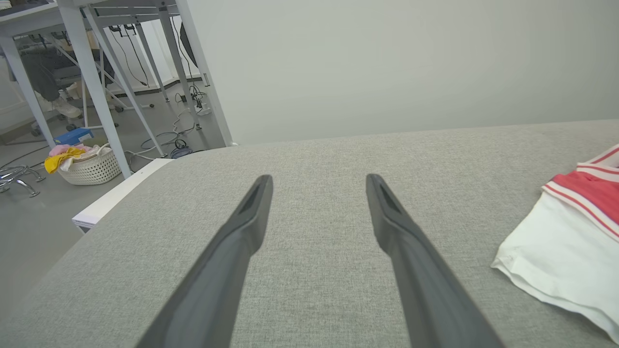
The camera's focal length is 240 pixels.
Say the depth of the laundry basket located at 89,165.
The camera is 105.8 centimetres from the laundry basket located at 89,165.
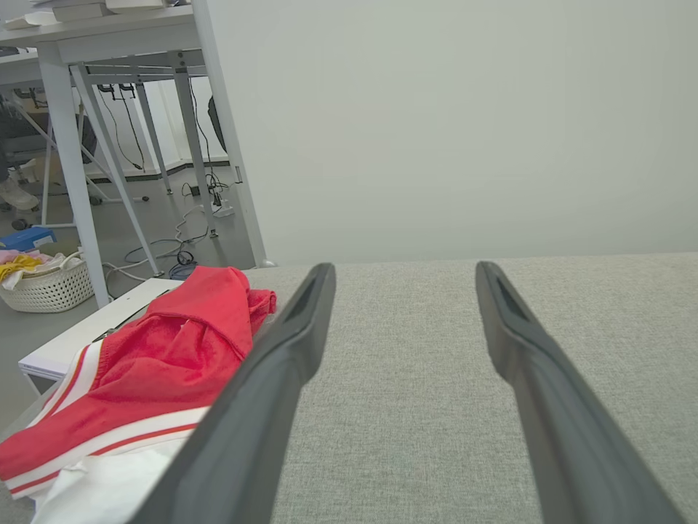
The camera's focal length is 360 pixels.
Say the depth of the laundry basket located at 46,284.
The camera is 118.5 centimetres from the laundry basket located at 46,284.
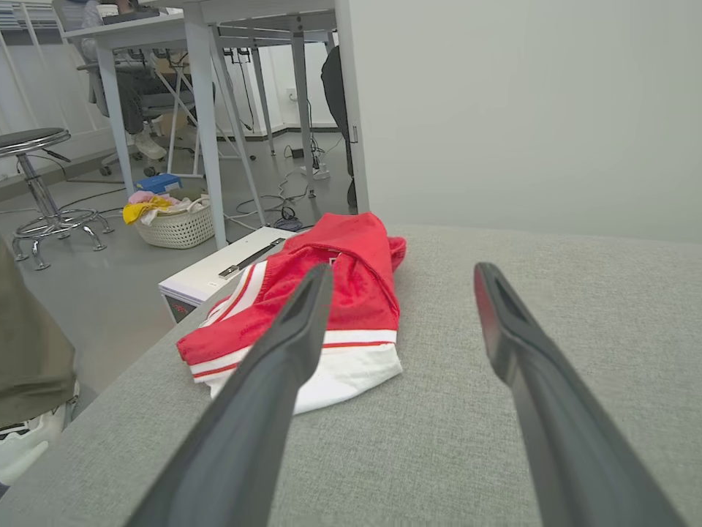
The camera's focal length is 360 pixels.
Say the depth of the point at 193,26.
The camera is 92.3 centimetres from the point at 193,26.
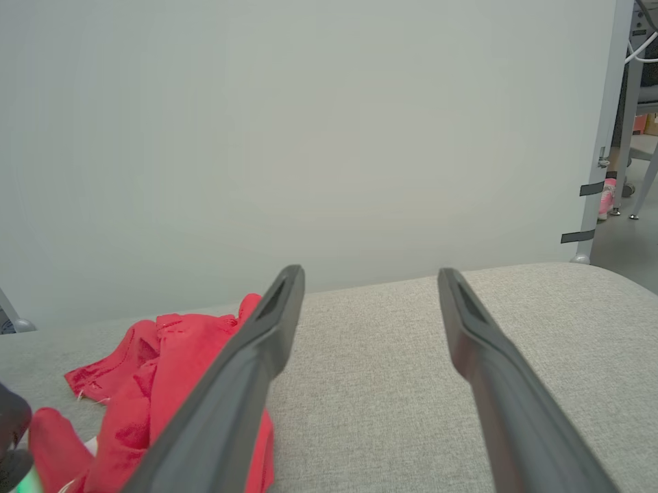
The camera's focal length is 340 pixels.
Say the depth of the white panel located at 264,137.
The camera is 55.9 centimetres from the white panel located at 264,137.
